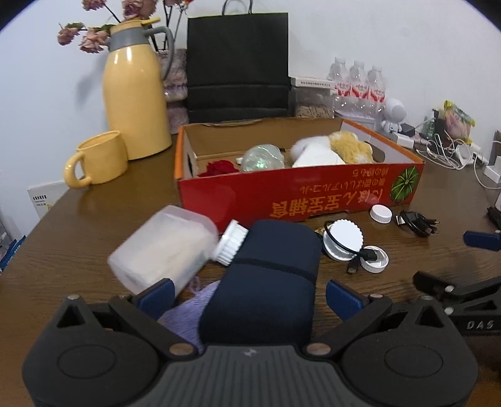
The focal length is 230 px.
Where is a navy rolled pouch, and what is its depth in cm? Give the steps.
Position in the image: (266, 275)
Edges: (220, 279), (315, 291)
Apparent size = √((315 − 220)² + (291 − 279)²) = 96 px
True size ≈ 6.9 cm
Depth = focal length × true size ÷ apparent size = 230 × 6.9 ÷ 96 = 16.5 cm
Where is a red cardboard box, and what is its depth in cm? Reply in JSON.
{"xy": [297, 191], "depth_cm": 22.9}
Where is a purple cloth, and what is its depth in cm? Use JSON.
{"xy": [191, 305], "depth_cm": 17.0}
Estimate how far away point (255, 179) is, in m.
0.208
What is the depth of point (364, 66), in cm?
50.1
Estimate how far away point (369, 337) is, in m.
0.060
